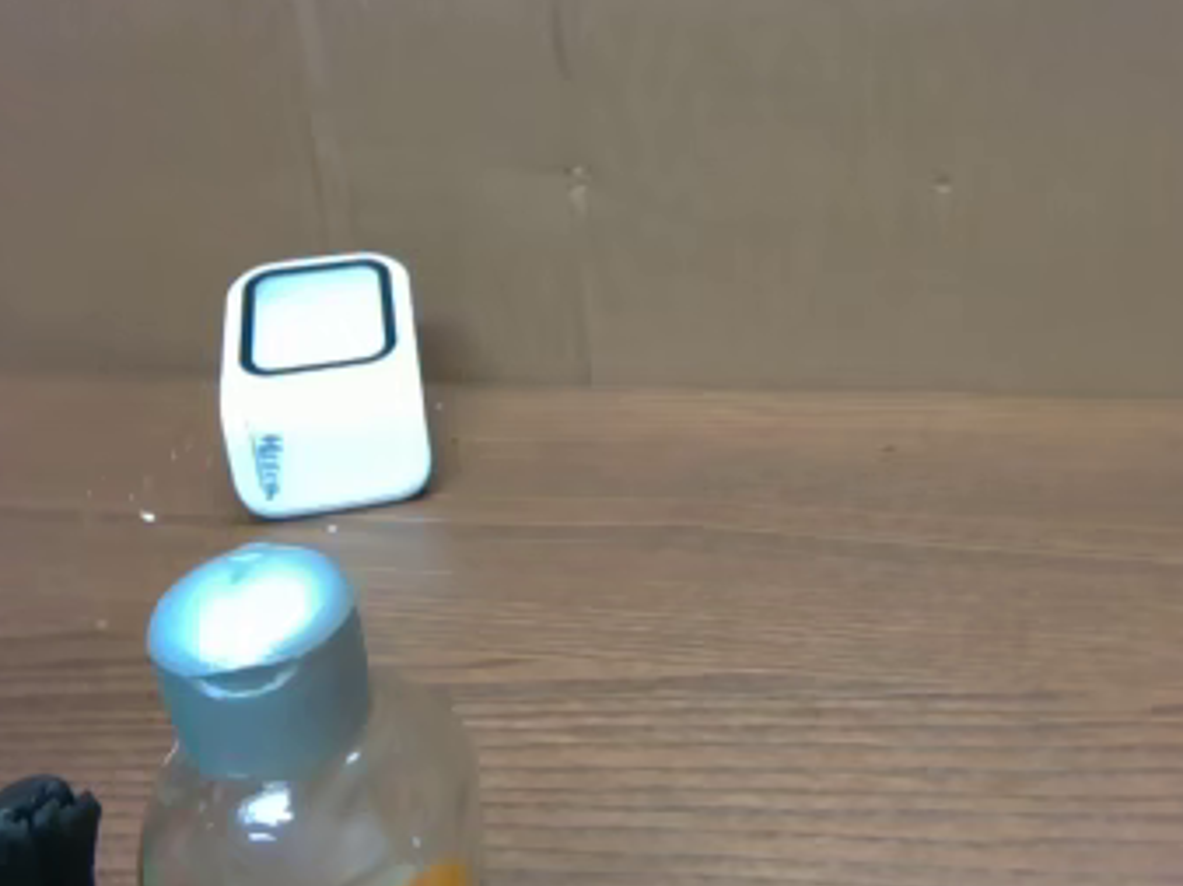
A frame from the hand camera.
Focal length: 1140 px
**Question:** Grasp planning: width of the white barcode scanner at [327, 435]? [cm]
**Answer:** 8.6 centimetres

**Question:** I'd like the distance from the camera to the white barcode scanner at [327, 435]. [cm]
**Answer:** 51.2 centimetres

